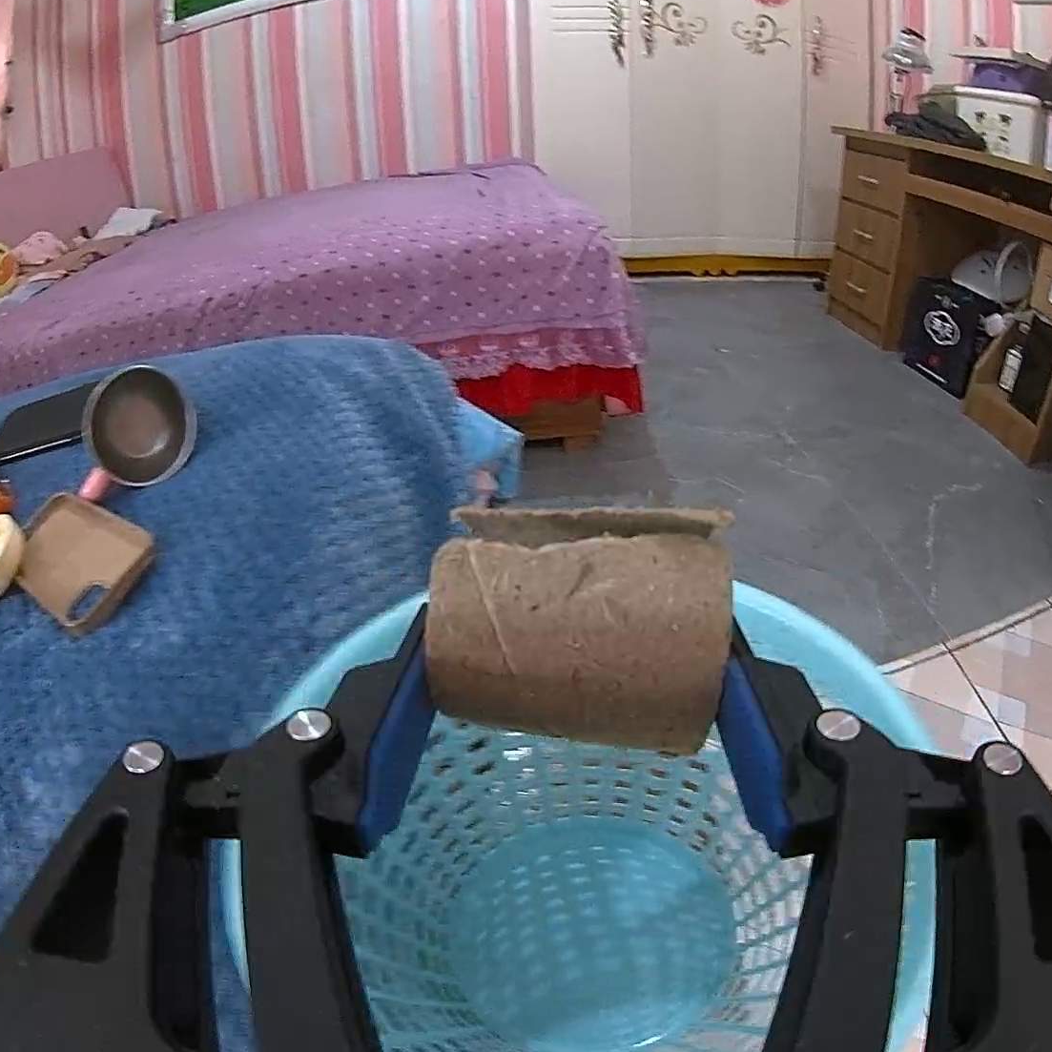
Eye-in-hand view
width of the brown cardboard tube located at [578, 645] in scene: 5.4 cm.
